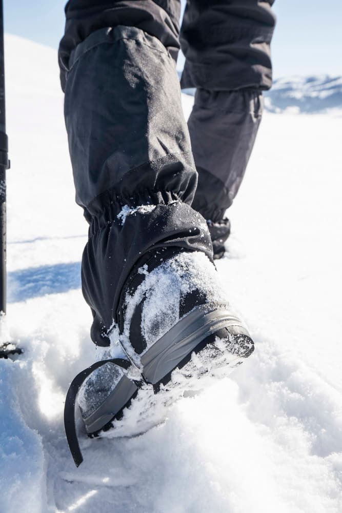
29 centimeters: is the black hiking boot at (x=160, y=347) wider than that?

no

